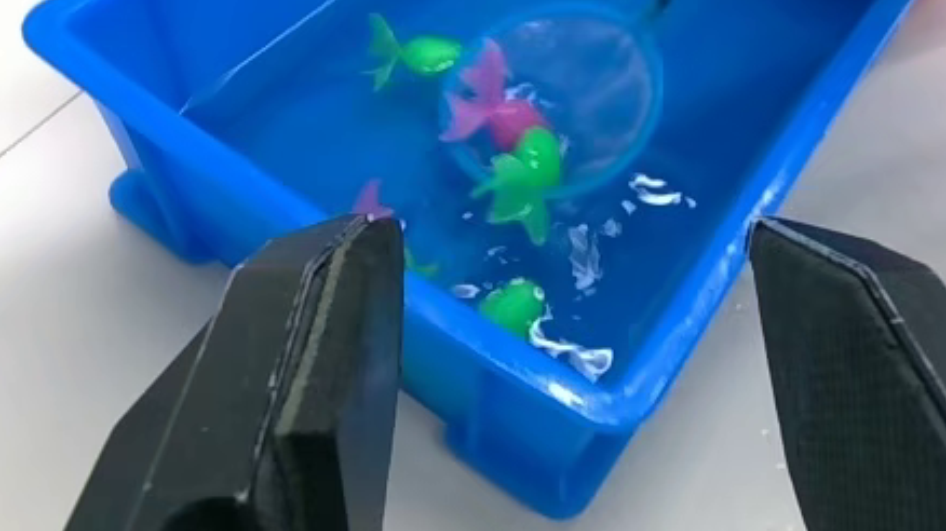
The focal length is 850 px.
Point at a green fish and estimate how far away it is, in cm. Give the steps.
Position in the image: (426, 57)
Endpoints: (371, 51), (459, 55)
Span in the image = sqrt((459 - 371)^2 + (55 - 51)^2) = 88 px
Real span: about 3.0 cm
Depth = focal length * real span / span in the image = 850 * 3.0 / 88 = 29.0 cm
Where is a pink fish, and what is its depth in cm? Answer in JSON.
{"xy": [508, 117], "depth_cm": 26.4}
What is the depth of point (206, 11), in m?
0.246
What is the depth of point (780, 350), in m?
0.090
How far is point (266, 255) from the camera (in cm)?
7.5
